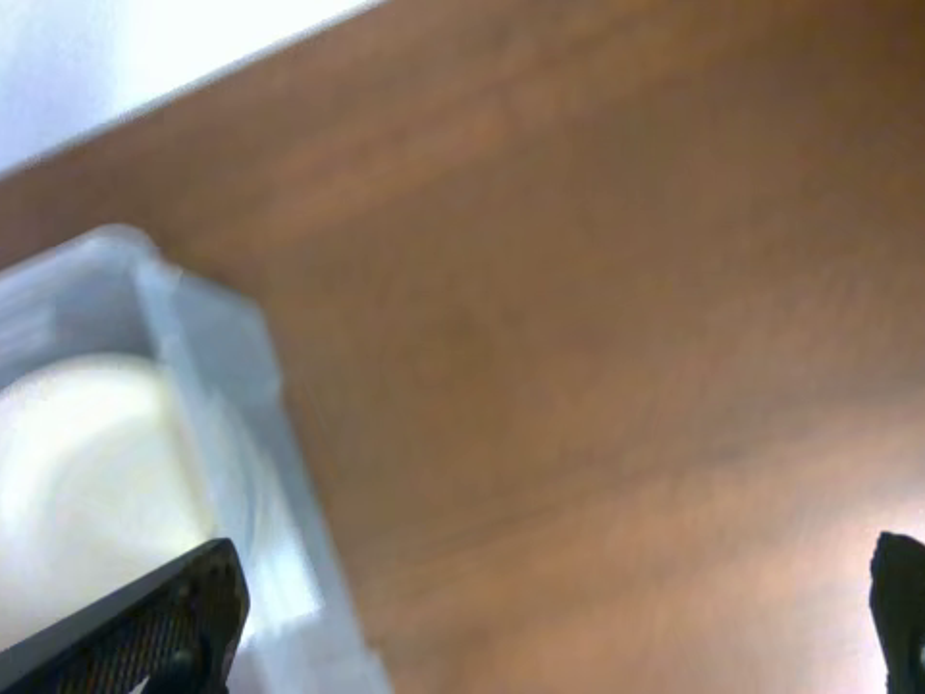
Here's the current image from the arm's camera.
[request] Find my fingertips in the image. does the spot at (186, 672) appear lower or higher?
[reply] lower
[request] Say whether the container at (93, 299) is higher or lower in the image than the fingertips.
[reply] higher
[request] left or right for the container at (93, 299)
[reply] left
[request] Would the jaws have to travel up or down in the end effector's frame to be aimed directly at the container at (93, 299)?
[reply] down
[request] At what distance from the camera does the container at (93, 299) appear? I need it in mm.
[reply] 401 mm
